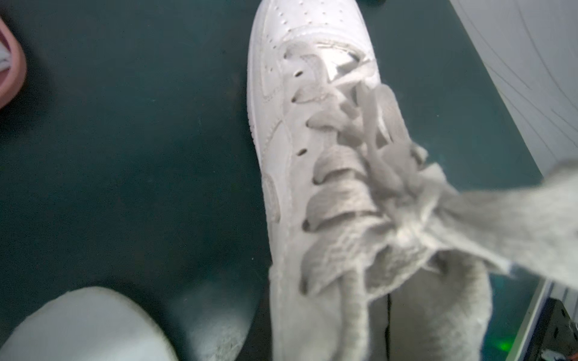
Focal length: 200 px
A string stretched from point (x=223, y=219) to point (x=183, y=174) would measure 40 millimetres.
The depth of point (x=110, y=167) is 124 millimetres.
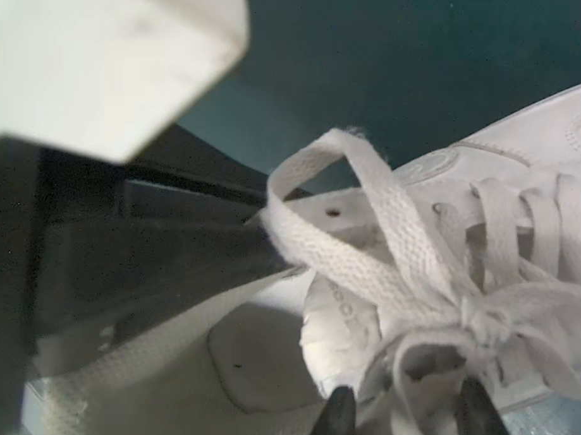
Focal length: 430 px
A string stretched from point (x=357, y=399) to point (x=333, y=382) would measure 12 millimetres.
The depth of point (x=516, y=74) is 180 millimetres.
